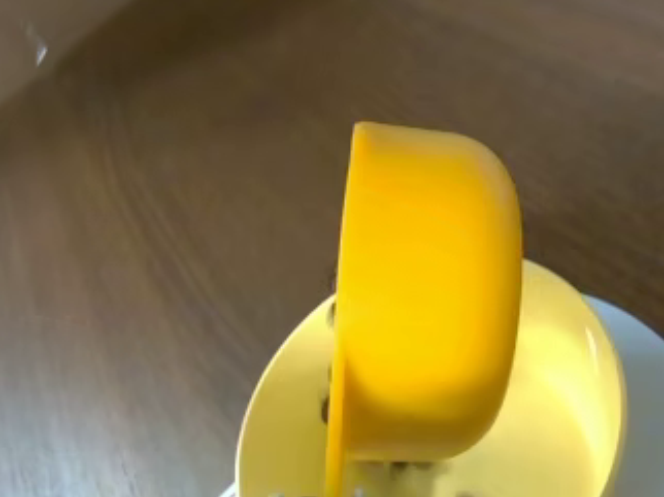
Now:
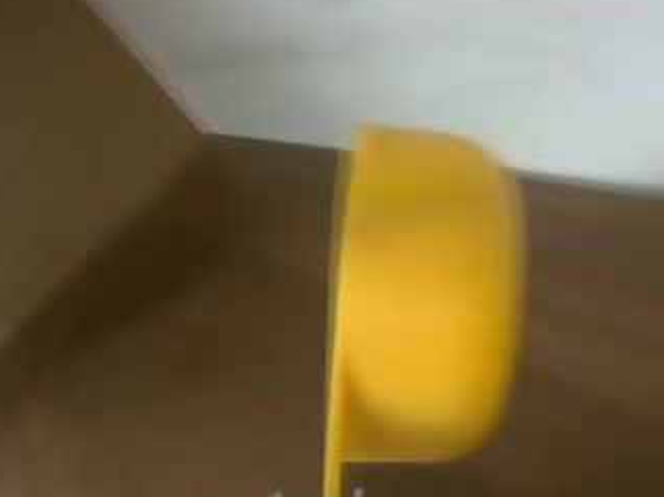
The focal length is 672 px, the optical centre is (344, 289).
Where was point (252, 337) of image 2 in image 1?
[352, 83]
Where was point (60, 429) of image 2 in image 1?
[108, 164]
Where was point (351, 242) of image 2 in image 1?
moved
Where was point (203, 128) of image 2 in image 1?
out of view
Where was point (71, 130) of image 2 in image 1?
out of view
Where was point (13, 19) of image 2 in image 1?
out of view
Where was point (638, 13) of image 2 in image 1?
out of view
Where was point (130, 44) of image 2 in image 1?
out of view
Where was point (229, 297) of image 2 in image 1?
[324, 38]
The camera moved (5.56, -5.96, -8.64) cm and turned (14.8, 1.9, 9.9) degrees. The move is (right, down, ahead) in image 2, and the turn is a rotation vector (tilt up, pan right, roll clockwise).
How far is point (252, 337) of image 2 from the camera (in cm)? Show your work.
Match in image 1: (352, 83)
Lens distortion: small
Corrected for the turn = (352, 83) rotated by (-14.8, -1.9, -9.9) degrees = (310, 265)
Disparity in y = 265 - 337 = -72 px
Pixels from centre = 265 - 289 = -24 px
Depth = (focal length * move down - pixels from centre * move ahead) / disparity = (672 * (-5.96) - (-24) * (-8.64)) / (-72) = (-4005.12 - 207.36) / (-72) = -4212.48 / (-72) = 58.5 cm
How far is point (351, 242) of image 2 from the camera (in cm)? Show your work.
Match in image 1: it moved, so can't triangulate
Estimated depth ~ 10.1 cm
